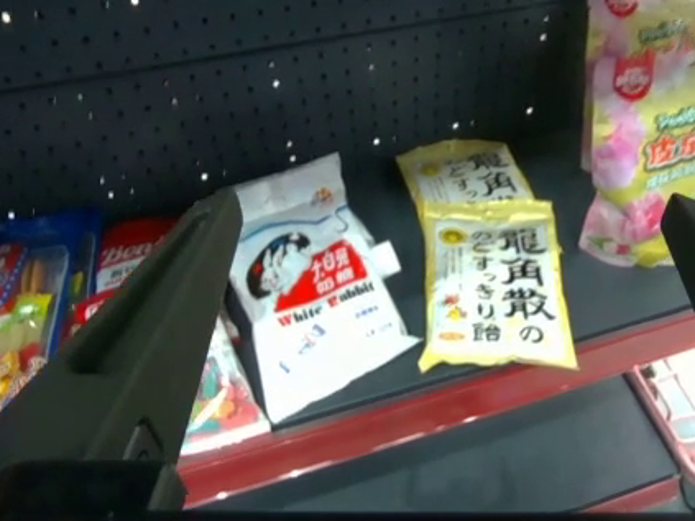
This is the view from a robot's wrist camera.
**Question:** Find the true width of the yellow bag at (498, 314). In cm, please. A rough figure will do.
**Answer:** Something like 12 cm.

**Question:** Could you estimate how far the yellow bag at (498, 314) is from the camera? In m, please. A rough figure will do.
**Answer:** Somewhere near 0.47 m.

